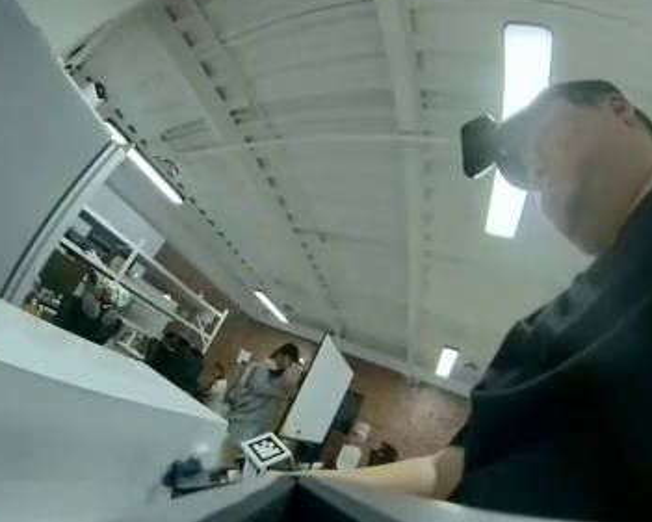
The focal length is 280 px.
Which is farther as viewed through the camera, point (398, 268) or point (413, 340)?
point (413, 340)

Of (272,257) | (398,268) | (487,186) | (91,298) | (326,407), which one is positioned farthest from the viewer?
(272,257)

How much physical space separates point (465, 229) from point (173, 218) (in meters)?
3.807

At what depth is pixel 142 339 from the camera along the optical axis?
112.65 inches

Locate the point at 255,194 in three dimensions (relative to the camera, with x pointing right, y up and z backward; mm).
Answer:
(-679, 681, -2798)

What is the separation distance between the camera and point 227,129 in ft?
7.542

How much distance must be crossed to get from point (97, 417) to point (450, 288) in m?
3.264

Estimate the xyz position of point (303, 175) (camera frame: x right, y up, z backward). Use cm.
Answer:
(-19.1, 78.6, -263.7)

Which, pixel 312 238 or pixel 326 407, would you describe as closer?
pixel 326 407

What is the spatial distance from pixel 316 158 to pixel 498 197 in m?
1.440

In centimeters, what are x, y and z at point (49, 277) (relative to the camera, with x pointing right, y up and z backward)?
(-234.6, 1.6, -177.2)

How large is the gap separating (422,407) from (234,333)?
11.479 ft

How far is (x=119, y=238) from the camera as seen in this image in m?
2.743

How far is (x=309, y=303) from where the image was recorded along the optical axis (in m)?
4.628

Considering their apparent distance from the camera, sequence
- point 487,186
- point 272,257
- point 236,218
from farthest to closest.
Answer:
point 272,257 > point 236,218 > point 487,186

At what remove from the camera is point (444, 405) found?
169.20 inches

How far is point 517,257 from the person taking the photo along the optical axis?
2.260 metres

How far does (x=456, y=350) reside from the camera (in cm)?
325.1

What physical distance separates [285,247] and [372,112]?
2.190 meters

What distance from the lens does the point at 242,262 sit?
4.494m

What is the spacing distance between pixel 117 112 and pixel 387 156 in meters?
2.864

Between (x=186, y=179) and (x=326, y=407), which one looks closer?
(x=326, y=407)

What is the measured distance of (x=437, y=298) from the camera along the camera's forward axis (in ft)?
10.843
